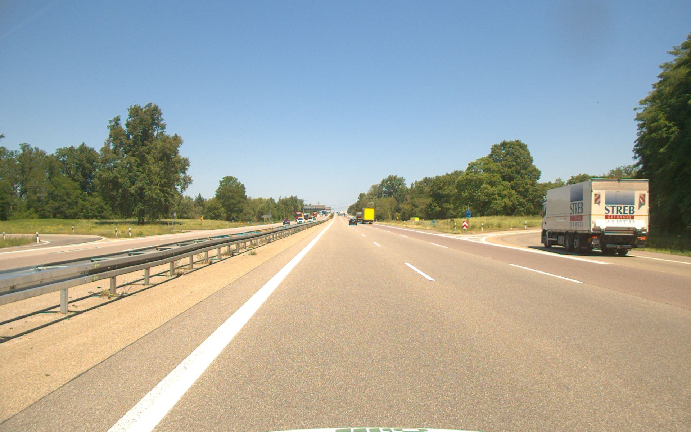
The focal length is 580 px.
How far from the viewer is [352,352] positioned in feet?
22.1

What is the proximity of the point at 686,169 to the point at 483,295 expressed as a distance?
102 ft

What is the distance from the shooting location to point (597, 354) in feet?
22.4

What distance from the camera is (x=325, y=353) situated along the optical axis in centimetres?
664

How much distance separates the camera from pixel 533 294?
1222 cm

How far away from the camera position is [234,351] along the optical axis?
22.0 ft

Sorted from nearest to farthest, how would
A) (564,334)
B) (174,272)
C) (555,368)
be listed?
(555,368) < (564,334) < (174,272)

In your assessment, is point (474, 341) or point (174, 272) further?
point (174, 272)

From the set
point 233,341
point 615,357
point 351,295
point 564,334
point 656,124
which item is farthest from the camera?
point 656,124

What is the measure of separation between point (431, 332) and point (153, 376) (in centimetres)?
383

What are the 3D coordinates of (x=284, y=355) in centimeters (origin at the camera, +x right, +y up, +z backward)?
(-75, -153, -654)

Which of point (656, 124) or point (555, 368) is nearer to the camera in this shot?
point (555, 368)

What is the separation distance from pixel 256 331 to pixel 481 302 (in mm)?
4766

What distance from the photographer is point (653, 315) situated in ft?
31.8

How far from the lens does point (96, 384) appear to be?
529 centimetres

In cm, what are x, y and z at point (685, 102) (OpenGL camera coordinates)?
(2279, 717, -3968)

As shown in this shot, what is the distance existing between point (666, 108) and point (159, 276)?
1684 inches

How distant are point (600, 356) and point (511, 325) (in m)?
2.04

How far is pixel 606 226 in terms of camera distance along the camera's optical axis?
25.7 m

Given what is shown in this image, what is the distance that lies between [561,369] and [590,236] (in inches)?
916

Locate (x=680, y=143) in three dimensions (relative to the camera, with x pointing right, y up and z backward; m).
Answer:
(22.29, 4.50, -39.41)

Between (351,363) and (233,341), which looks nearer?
(351,363)

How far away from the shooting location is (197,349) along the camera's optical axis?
677 centimetres
